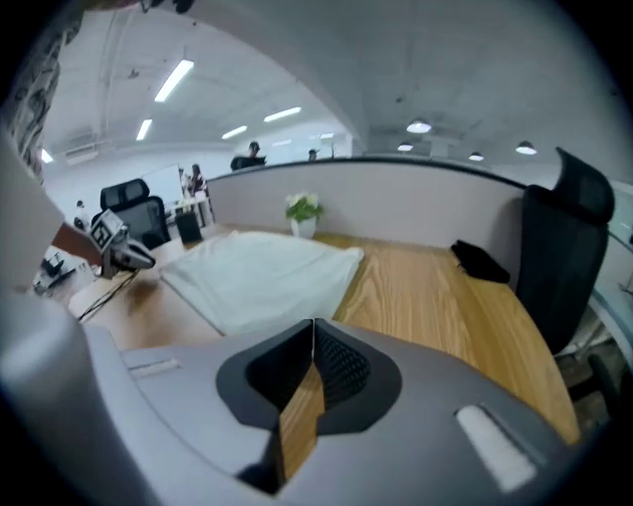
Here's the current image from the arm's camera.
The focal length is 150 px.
Of pixel (x=183, y=204) and the shirt seen at (x=260, y=271), nearest the camera position is the shirt seen at (x=260, y=271).
Of pixel (x=208, y=220) and pixel (x=418, y=328), nearest the camera position is pixel (x=418, y=328).
Of pixel (x=232, y=294) and pixel (x=346, y=165), nearest the camera position is pixel (x=232, y=294).
Of pixel (x=239, y=273) and pixel (x=401, y=230), nearest the camera position is pixel (x=239, y=273).
